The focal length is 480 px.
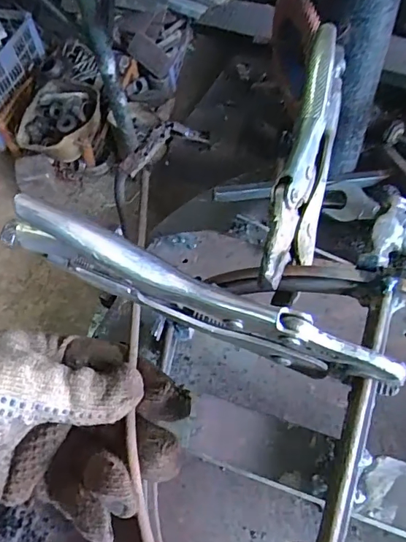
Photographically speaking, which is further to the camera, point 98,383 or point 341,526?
point 98,383

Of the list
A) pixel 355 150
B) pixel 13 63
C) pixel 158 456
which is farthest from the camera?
pixel 13 63

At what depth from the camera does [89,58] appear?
1680 millimetres

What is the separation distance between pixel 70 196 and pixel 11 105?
1.387ft

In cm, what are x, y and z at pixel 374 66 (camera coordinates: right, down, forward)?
(12.9, -15.3, 35.9)

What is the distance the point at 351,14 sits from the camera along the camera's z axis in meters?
0.325

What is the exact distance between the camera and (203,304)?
198 millimetres

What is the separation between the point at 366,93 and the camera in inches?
14.76

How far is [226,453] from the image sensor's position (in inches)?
8.37

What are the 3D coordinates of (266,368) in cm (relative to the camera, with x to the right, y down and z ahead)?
(4.5, 6.9, 33.9)

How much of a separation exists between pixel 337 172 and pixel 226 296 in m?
0.282

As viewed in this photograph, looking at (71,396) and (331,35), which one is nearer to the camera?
(71,396)

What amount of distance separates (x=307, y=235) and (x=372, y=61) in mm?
173

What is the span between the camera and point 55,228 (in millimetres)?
182

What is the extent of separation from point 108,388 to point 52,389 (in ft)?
0.086

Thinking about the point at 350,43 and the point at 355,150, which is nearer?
the point at 350,43

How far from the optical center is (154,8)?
1732 mm

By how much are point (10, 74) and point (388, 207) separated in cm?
163.4

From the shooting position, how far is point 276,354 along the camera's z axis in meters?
0.215

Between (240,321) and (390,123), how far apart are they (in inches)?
14.68

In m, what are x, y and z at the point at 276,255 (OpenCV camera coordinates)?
(0.037, -0.008, 0.239)

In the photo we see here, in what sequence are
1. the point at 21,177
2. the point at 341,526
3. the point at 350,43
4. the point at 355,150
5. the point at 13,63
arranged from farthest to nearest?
the point at 13,63, the point at 21,177, the point at 355,150, the point at 350,43, the point at 341,526

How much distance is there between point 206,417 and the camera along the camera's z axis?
0.716 feet
